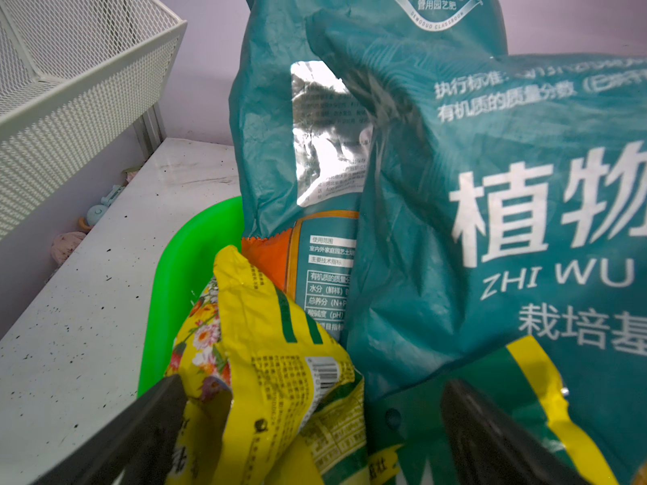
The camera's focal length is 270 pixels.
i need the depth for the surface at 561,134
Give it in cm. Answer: 7.9 centimeters
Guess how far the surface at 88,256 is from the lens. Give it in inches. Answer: 11.3 inches
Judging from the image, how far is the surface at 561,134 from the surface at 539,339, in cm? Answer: 6.3 centimeters
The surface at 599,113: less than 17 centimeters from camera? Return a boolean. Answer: True
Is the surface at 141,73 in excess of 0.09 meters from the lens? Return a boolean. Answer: True
